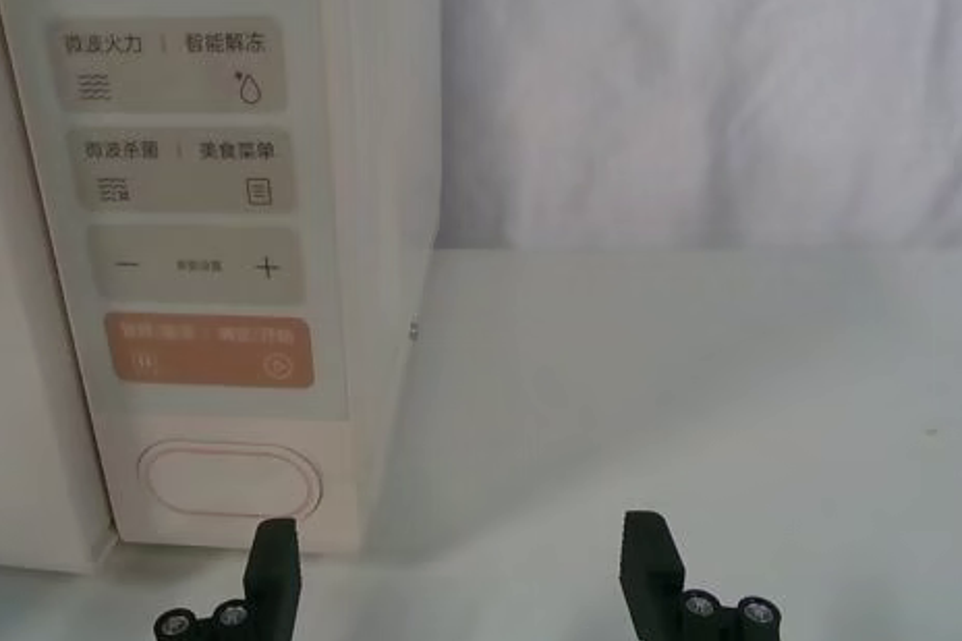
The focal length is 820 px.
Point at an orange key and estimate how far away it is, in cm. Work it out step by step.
Pixel: (210, 351)
Edge pixels: (109, 347), (313, 353)
Apparent size = sqrt((313 - 109)**2 + (353 - 347)**2) = 204 px
Real size ~ 5.8 cm
Distance from the camera = focal length * real size / apparent size = 820 * 5.8 / 204 = 23.3 cm
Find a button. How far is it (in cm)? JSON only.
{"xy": [231, 482], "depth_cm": 24.5}
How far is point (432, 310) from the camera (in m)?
0.42
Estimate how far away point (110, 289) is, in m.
0.22
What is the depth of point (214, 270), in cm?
21.4
